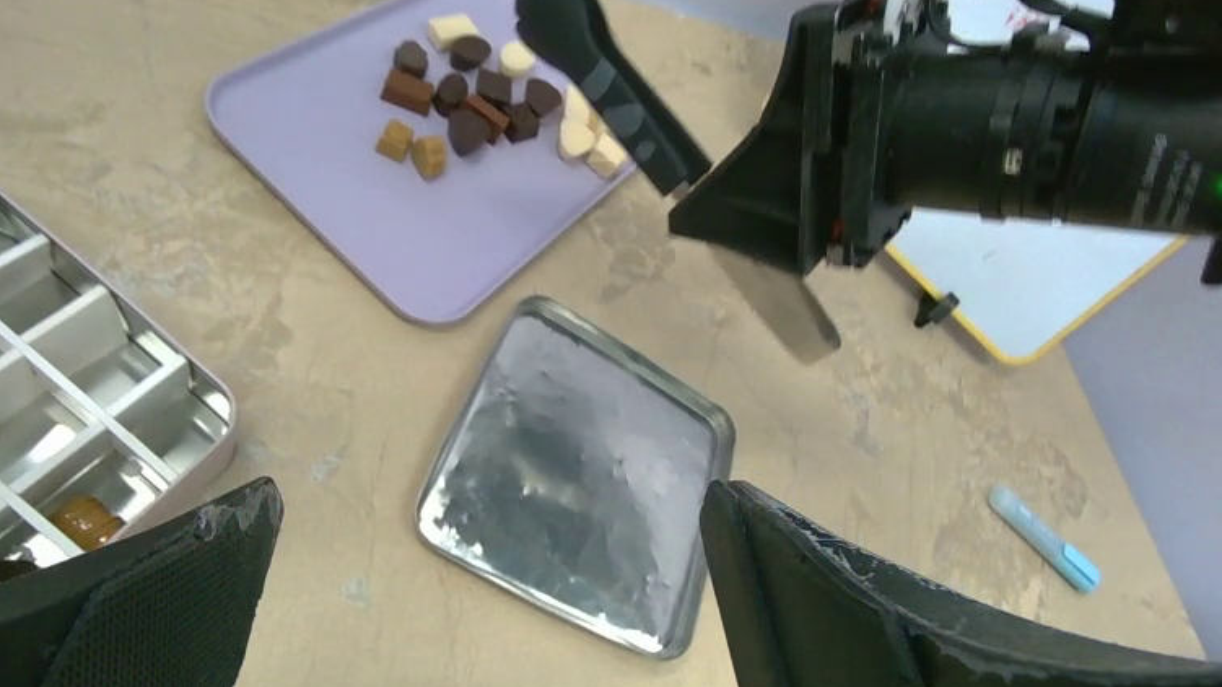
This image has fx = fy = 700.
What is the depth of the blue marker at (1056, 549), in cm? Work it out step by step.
Physical span ~ 11.7 cm
Opposite edges: (993, 489), (1095, 587)
Span in pixels = sqrt((1095 - 993)**2 + (587 - 489)**2) = 141 px
Distance = focal length * physical span / span in pixels = 700 * 11.7 / 141 = 58.1 cm
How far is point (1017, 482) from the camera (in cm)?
63.0
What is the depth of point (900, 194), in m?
0.263
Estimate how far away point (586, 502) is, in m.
0.438
